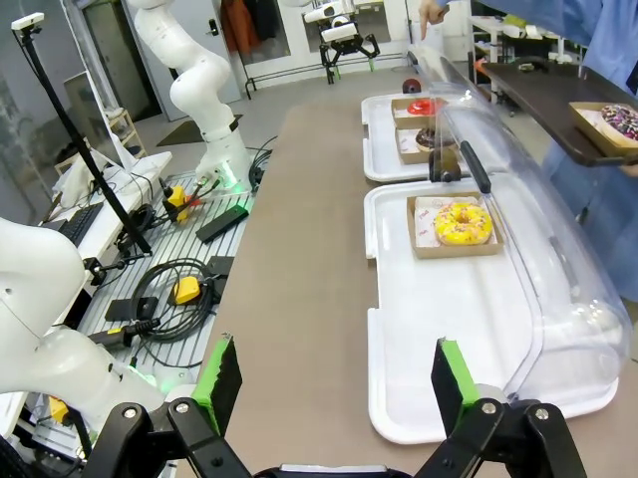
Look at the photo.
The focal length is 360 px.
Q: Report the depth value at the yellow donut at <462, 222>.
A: About 54.1 cm.
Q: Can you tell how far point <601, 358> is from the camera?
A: About 25.7 cm.
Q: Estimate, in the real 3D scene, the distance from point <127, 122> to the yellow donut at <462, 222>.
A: About 365.0 cm.
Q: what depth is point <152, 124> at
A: About 422.8 cm.
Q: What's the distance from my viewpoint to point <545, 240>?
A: About 28.8 cm.
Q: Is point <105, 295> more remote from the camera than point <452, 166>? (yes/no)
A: Yes.
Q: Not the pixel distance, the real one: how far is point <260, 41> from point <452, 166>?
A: About 404.2 cm.
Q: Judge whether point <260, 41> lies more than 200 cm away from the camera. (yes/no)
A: Yes.
